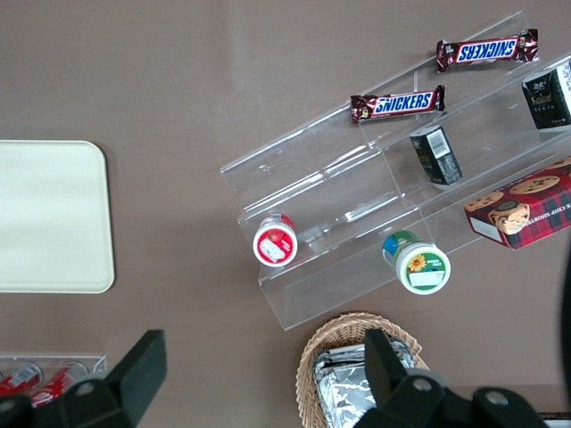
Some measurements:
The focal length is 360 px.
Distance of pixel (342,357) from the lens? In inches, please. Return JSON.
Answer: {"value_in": 22.5}
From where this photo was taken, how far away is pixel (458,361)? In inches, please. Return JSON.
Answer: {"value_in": 24.9}
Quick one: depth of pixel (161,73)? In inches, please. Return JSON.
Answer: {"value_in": 21.4}
